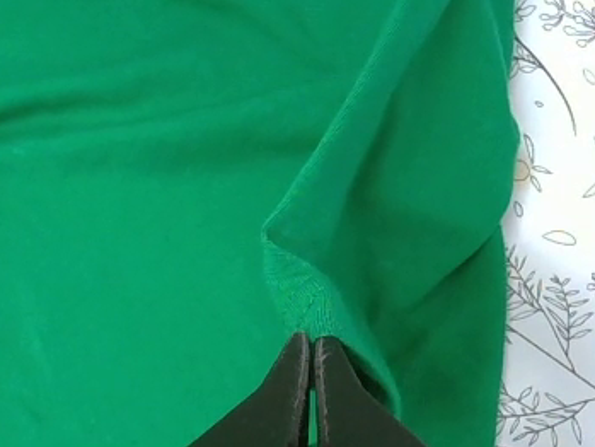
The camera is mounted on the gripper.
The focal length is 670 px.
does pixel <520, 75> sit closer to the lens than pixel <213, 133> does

yes

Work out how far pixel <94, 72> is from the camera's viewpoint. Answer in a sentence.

It's about 327 millimeters away.

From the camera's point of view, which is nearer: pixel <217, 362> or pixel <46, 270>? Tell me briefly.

pixel <217, 362>

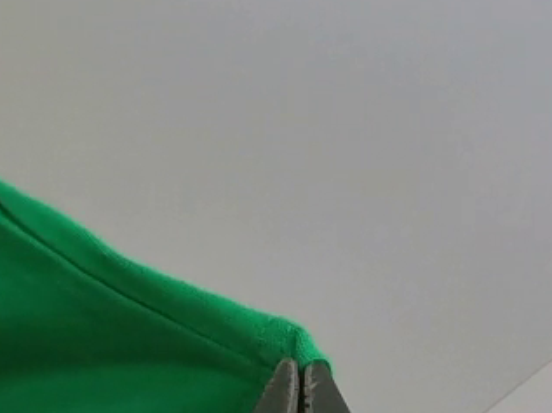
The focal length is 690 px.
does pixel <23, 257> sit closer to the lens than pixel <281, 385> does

no

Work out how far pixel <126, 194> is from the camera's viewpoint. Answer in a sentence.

It's about 803 millimeters away.

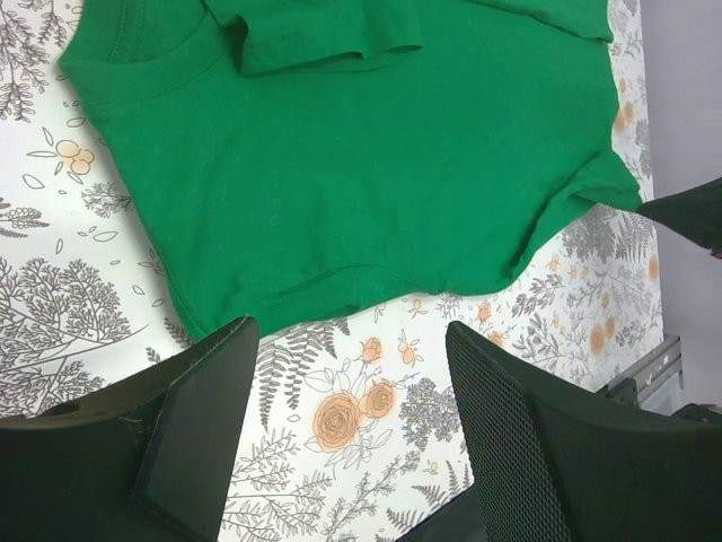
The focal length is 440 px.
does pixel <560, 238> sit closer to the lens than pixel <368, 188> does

no

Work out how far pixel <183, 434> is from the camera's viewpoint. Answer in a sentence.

It's about 87 millimeters away.

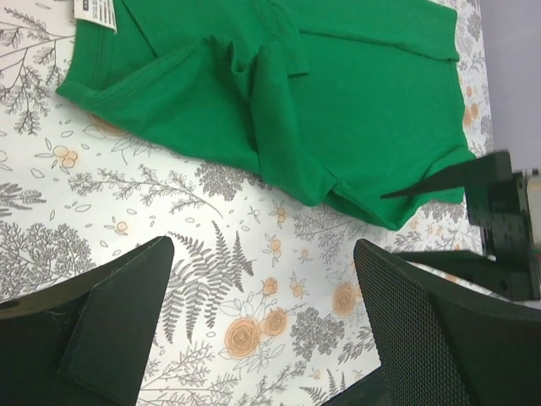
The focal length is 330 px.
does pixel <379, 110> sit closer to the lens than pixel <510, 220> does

no

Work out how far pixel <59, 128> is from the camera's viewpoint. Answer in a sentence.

It's about 247 millimeters away.

